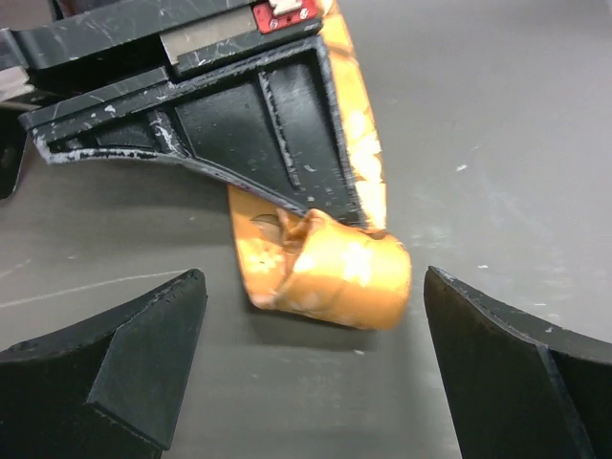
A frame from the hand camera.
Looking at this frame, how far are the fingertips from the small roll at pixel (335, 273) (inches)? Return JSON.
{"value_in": 0.8}

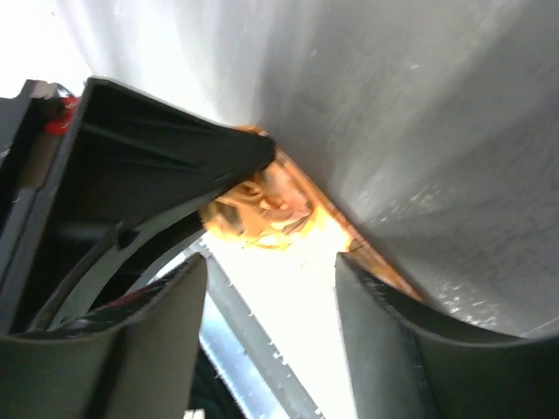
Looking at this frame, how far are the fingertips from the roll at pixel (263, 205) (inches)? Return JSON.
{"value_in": 0.9}

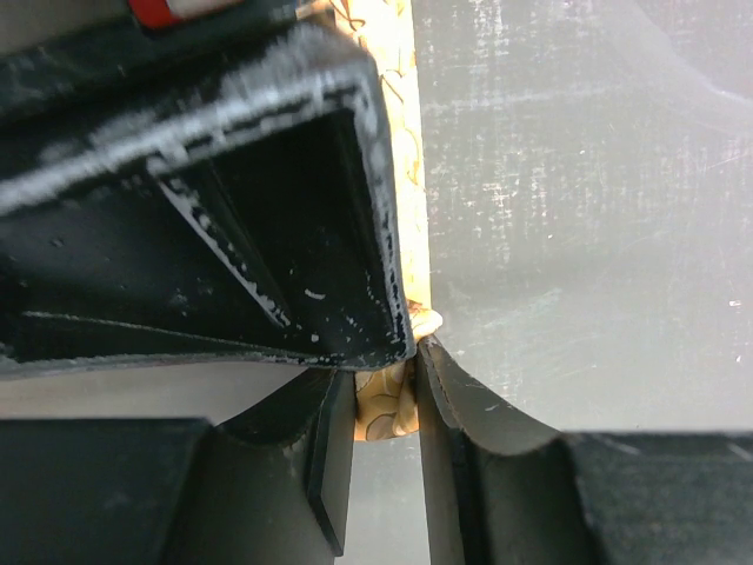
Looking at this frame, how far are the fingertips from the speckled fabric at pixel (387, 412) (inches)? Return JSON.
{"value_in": 0.9}

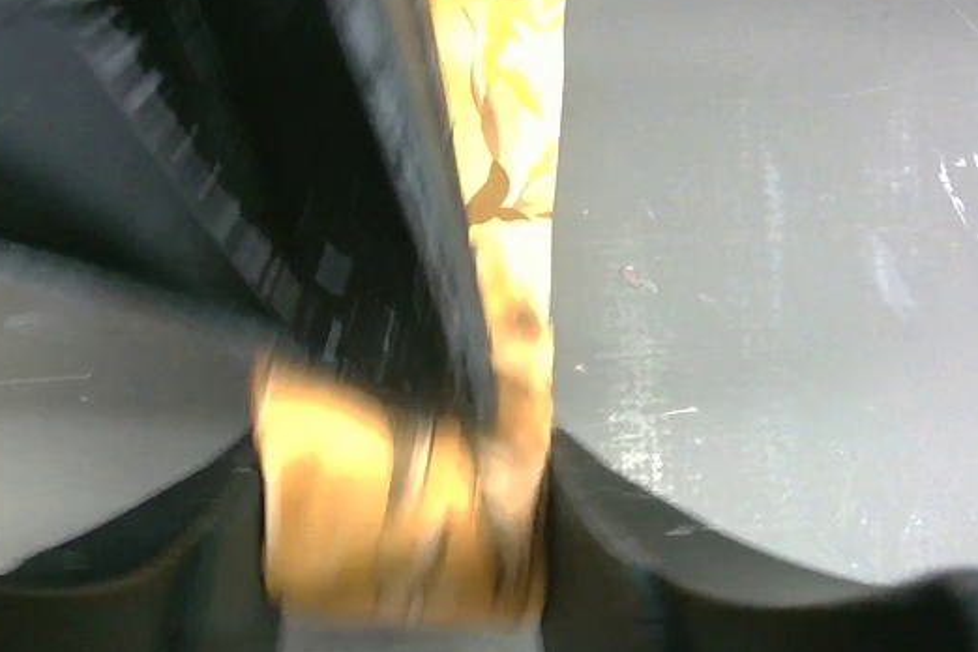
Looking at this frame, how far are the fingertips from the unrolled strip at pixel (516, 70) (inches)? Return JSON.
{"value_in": 2.9}

